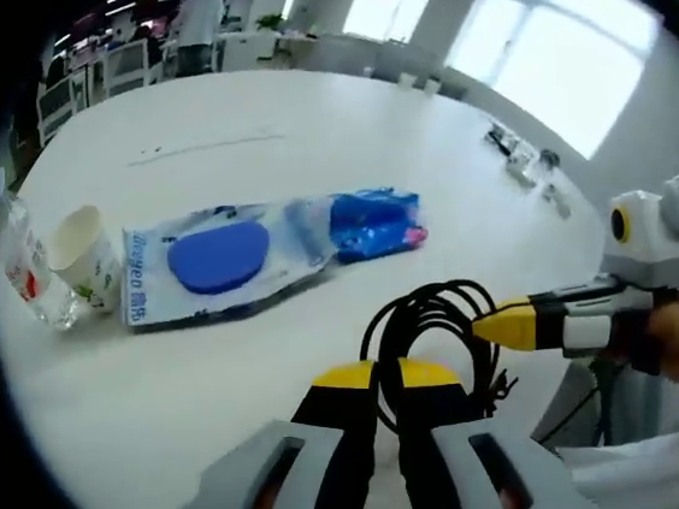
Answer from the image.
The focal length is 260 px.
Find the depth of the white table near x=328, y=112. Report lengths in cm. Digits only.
53.9
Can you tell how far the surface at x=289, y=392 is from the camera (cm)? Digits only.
17.7
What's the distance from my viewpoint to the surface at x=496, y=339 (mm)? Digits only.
135
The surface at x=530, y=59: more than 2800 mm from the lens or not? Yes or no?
No.
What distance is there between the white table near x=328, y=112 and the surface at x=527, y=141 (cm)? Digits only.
196.4
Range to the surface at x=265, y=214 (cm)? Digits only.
27.6
